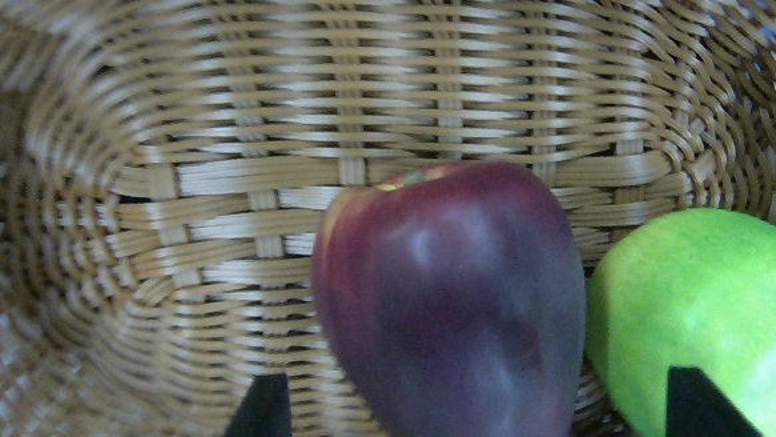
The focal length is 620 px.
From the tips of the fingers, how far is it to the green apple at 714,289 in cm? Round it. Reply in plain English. It measures 7 cm.
